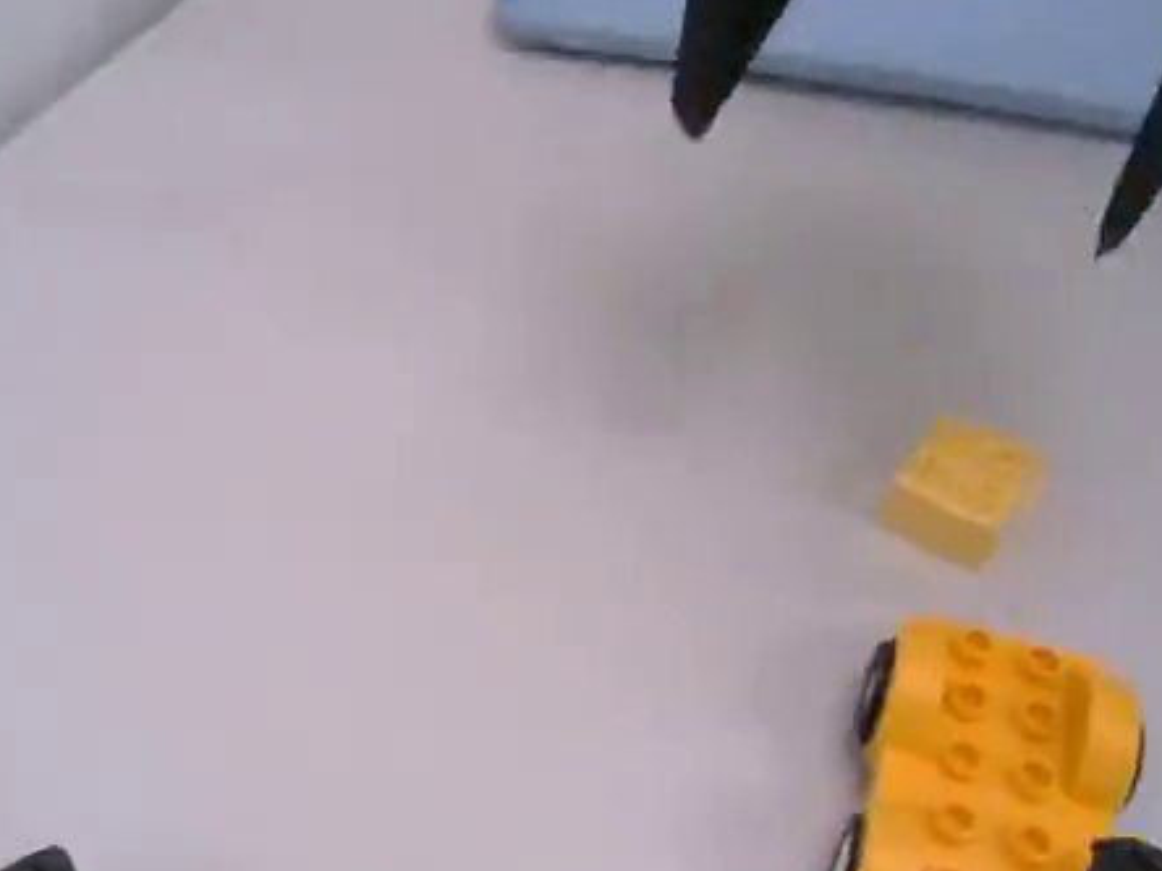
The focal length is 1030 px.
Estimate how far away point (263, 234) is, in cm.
39.7
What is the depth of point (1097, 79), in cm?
46.0
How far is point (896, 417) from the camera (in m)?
0.333
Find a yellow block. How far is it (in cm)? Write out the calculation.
Position in the image: (961, 490)
Edge pixels: (924, 545), (1000, 431)
Size in the image = sqrt((1000 - 924)**2 + (545 - 431)**2) = 137 px
True size ~ 4.2 cm
Distance = focal length * true size / size in the image = 1030 * 4.2 / 137 = 31.6 cm
